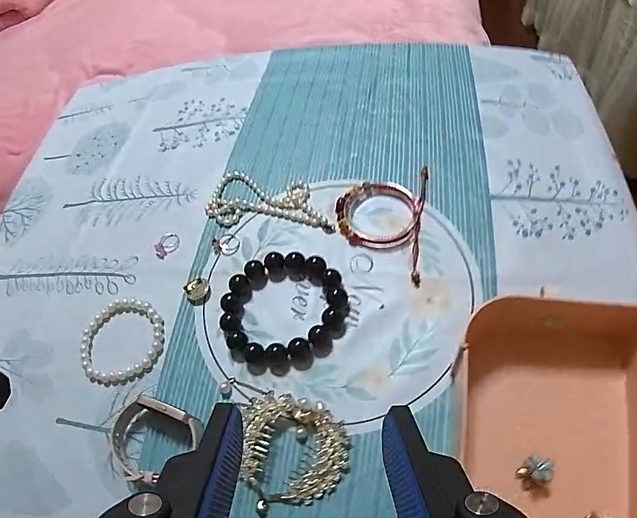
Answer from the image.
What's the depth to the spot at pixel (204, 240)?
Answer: Relative to the camera, the spot at pixel (204, 240) sits at a depth of 14.4 in.
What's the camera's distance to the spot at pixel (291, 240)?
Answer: Measured from the camera, the spot at pixel (291, 240) is 13.9 in away.
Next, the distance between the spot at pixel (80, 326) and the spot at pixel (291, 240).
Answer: From the spot at pixel (80, 326) to the spot at pixel (291, 240) it is 7.6 in.
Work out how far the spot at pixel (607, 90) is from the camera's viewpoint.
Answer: The spot at pixel (607, 90) is at a depth of 39.0 in.
